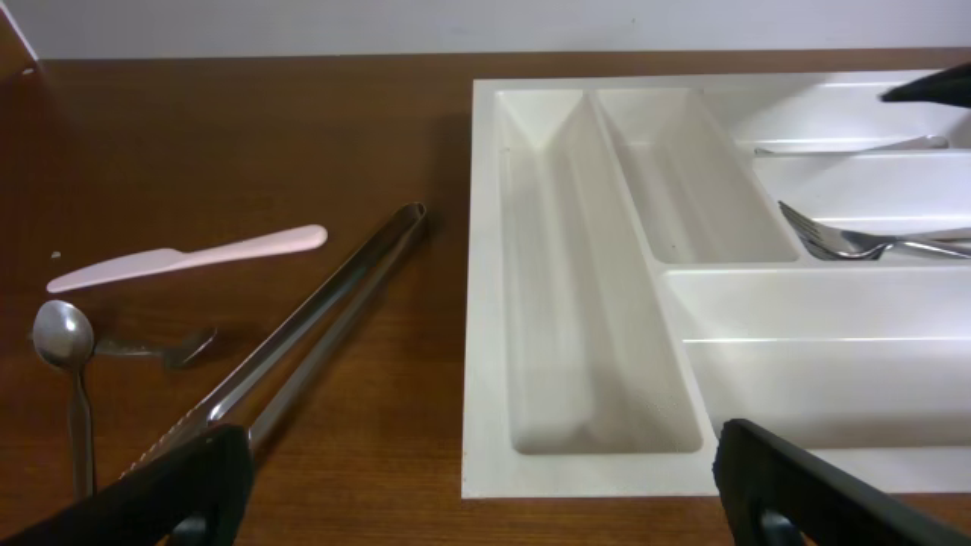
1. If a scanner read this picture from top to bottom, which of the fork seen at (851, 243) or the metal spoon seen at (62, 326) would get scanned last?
the metal spoon
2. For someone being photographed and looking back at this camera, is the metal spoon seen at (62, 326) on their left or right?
right
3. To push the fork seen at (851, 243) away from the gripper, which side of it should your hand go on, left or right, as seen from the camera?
left
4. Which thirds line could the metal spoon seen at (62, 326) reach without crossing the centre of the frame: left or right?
left
